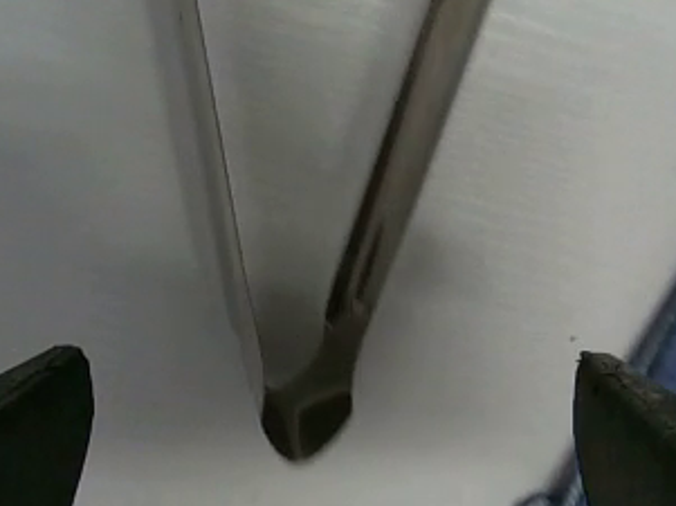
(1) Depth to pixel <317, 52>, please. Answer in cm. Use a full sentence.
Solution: Pixel <317, 52> sits 15.8 centimeters from the camera.
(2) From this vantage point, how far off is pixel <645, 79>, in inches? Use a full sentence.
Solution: Seen from the camera, pixel <645, 79> lies at a depth of 6.6 inches.
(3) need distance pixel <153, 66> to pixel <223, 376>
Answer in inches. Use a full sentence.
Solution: The vector from pixel <153, 66> to pixel <223, 376> has a length of 2.7 inches.
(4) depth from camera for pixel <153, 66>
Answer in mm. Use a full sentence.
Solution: The range from the camera to pixel <153, 66> is 156 millimeters.
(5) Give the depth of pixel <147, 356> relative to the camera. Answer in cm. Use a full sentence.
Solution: Seen from the camera, pixel <147, 356> lies at a depth of 18.7 centimeters.
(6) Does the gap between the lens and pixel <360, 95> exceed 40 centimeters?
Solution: no
